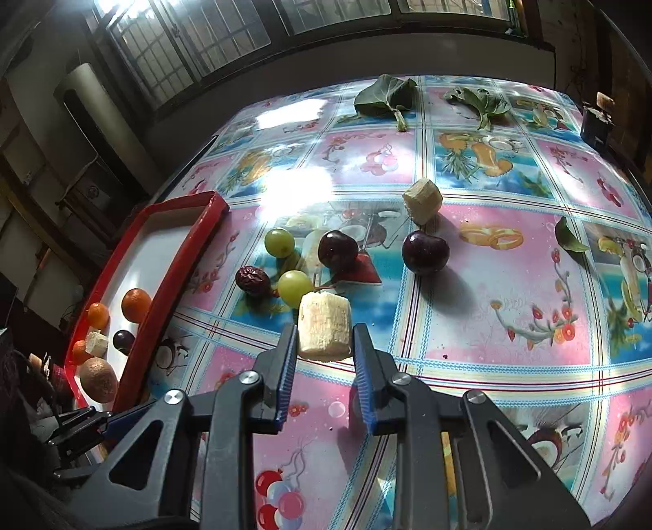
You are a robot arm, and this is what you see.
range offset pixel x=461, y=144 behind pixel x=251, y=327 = 5 cm.
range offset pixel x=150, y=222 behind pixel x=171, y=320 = 13 cm.
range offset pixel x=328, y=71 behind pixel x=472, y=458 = 90 cm.
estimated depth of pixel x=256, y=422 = 6 cm.
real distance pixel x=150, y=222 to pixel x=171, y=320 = 23 cm.
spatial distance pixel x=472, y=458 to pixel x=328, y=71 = 136 cm.
